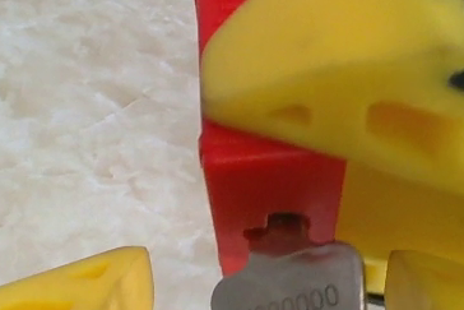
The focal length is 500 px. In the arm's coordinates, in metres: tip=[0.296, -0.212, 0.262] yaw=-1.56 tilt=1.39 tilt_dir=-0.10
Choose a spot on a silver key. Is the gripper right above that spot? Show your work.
Silver key: pixel (286, 304)
Going straight down, the gripper lands at: (269, 274)
Gap right in the picture: about -0.006 m (as if seen from straight overhead; perspective puts the point's pixel right of the landing spot)
Gap up in the picture: about -0.014 m
Picture right, in the arm's axes = (cos(yaw), sin(yaw)) = (cos(-1.56), sin(-1.56)) = (0.011, -1.000)
Picture up, in the arm's axes = (-sin(yaw), cos(yaw)) = (1.000, 0.011)
Move = gap right * picture right + gap up * picture up = -0.006 * (0.011, -1.000) + (-0.014) * (1.000, 0.011) = (-0.014, 0.006) m
Target = tip + move = (0.296, -0.212) + (-0.014, 0.006) = (0.282, -0.206) m
Length of the move = sqrt((-0.014)^2 + 0.006^2) = 0.015 m
Lined up (within 0.02 m)? 0.015 < 0.02, so yes
